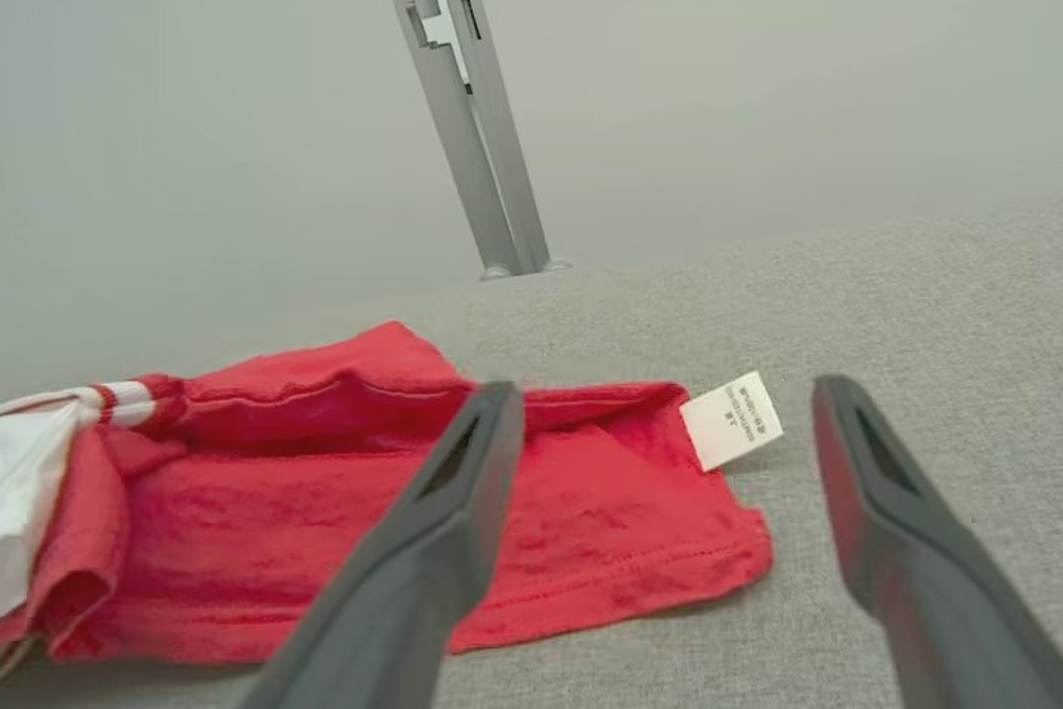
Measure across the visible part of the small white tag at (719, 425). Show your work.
Physical span ≈ 3.1 cm
Edge pixels: (691, 439), (770, 402)
Apparent span = √((770 − 691)² + (439 − 402)²) = 87 px
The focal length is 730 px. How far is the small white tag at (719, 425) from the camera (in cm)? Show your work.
Distance = focal length × physical span ÷ apparent span = 730 × 3.1 ÷ 87 = 26.0 cm
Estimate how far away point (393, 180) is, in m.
0.730
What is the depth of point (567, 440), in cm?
26.6
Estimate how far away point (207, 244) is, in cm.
76.4
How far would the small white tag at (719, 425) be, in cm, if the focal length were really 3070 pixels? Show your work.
Distance = focal length × physical span ÷ apparent span = 3070 × 3.1 ÷ 87 = 109.4 cm
